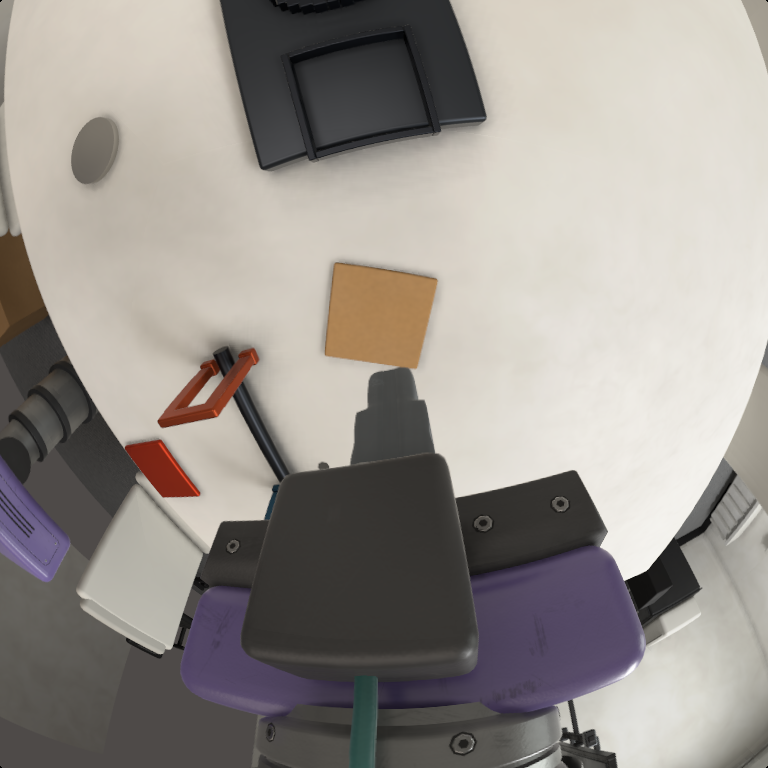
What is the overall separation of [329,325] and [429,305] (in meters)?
0.081

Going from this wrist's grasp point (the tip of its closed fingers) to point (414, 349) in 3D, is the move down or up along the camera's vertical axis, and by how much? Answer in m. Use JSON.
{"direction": "up", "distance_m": 0.033}

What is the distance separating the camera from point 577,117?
0.535 feet

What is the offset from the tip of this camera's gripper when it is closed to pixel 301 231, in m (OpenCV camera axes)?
(-0.067, -0.119, 0.063)

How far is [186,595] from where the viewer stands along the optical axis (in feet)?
2.774

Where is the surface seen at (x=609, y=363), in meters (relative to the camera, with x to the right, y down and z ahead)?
(0.230, -0.021, 0.278)

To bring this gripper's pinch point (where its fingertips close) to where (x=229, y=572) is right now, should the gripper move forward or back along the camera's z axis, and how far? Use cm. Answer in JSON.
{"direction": "back", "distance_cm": 9.5}

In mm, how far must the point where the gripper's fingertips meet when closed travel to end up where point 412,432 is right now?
51

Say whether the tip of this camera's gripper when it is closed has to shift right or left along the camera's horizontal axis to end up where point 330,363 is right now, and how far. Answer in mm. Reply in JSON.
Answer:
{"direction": "left", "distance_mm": 52}

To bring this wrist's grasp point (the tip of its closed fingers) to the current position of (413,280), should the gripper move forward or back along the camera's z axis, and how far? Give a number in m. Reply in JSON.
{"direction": "forward", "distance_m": 0.079}

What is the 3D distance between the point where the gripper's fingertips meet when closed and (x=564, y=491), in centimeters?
10.3

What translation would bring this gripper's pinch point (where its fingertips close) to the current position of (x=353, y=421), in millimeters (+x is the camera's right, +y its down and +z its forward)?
(-35, 32, 154)

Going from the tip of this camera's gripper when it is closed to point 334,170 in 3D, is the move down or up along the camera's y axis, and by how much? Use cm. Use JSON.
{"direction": "up", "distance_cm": 15.8}

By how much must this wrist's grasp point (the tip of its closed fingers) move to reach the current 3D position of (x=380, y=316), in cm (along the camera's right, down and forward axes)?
(-0.8, -5.8, 9.4)

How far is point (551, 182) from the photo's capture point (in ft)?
0.642

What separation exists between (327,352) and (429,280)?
4.01 inches

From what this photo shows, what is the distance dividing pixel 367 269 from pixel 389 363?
8.1 centimetres

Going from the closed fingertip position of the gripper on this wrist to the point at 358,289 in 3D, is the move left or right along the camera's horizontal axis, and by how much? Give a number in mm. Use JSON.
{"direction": "left", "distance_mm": 25}

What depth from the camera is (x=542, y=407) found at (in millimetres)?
305

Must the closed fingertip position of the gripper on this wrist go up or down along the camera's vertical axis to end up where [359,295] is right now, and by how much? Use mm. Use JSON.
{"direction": "up", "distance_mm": 72}
